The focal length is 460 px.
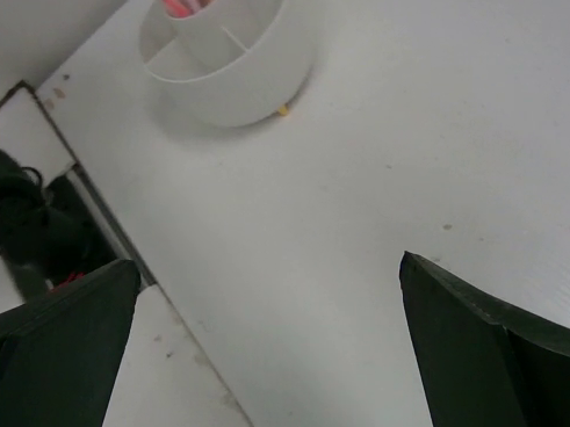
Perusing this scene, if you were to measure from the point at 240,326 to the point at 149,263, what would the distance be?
0.386ft

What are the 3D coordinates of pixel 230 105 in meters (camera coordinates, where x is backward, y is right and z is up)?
(-0.394, -0.047, 0.094)

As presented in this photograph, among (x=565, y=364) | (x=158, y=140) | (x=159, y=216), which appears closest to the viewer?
(x=565, y=364)

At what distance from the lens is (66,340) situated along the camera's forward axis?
0.102m

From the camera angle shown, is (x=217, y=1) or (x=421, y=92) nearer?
(x=217, y=1)

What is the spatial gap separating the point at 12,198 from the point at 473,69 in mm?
389

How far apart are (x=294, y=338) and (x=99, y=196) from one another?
0.273 metres

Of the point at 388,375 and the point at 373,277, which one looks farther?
the point at 373,277

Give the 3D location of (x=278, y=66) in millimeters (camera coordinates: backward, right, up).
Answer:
(-380, -6, 122)

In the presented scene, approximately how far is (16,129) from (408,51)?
0.495 m

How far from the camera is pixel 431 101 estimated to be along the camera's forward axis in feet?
1.258

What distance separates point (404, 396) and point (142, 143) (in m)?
0.360

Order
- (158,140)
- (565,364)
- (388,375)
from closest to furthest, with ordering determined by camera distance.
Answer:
(565,364), (388,375), (158,140)

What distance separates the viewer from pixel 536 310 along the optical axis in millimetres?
297

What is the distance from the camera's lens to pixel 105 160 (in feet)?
1.666

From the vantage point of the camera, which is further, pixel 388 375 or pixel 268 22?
pixel 268 22

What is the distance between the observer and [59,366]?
0.324 ft

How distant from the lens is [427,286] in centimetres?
12.3

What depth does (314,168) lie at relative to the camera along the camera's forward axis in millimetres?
401

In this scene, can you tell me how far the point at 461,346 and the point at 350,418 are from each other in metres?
0.243

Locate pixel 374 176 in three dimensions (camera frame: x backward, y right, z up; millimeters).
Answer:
(-377, 73, 30)

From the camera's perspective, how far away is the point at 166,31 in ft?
1.337

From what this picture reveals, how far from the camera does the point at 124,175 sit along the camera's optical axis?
1.598 ft
